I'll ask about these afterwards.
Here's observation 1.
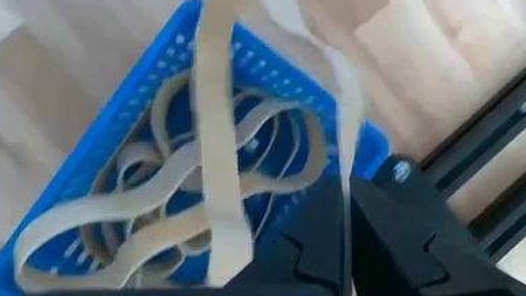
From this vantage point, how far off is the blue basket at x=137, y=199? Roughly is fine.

~8 in

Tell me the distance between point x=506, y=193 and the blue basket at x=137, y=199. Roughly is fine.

~9 in

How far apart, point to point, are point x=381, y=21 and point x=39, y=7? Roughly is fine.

~7 in

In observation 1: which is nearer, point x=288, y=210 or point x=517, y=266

point x=288, y=210

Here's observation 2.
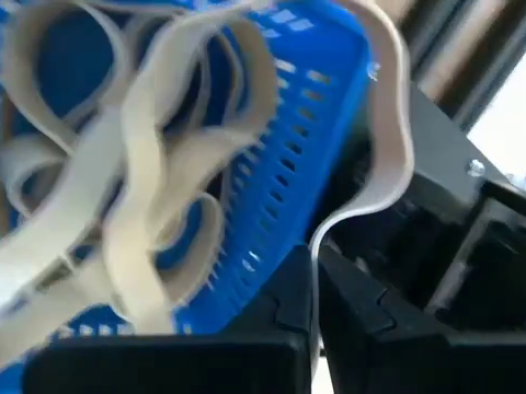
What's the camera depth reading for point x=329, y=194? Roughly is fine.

~6 in

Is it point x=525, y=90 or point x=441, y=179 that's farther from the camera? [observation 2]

point x=525, y=90

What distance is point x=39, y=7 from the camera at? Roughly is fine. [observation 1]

~9 in

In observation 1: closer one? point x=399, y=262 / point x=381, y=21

point x=399, y=262

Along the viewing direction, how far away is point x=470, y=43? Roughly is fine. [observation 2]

~8 in

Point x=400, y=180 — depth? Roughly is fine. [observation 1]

~10 in

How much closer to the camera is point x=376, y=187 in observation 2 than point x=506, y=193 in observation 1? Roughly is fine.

5 in

